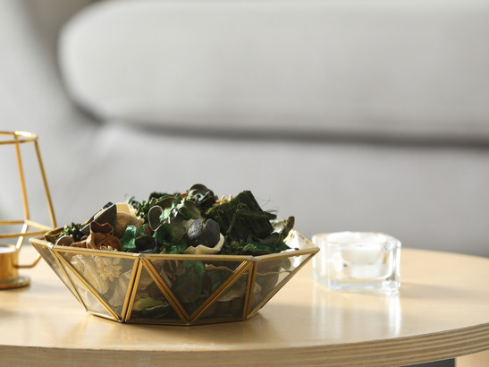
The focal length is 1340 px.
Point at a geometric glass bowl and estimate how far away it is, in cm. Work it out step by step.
Position in the image: (174, 282)
Endpoints: (62, 279), (316, 250)
Apparent size = √((316 − 62)² + (279 − 250)²) = 256 px
True size ≈ 17.1 cm
Distance from the camera = focal length × true size ÷ apparent size = 1340 × 17.1 ÷ 256 = 89.5 cm
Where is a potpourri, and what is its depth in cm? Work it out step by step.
Position in the image: (181, 236)
Endpoints: (46, 240), (288, 249)
Apparent size = √((288 − 46)² + (249 − 240)²) = 242 px
True size ≈ 16.3 cm
Distance from the camera = focal length × true size ÷ apparent size = 1340 × 16.3 ÷ 242 = 90.3 cm
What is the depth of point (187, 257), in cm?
86.5
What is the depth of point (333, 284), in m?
1.051
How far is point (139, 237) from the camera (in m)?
0.888
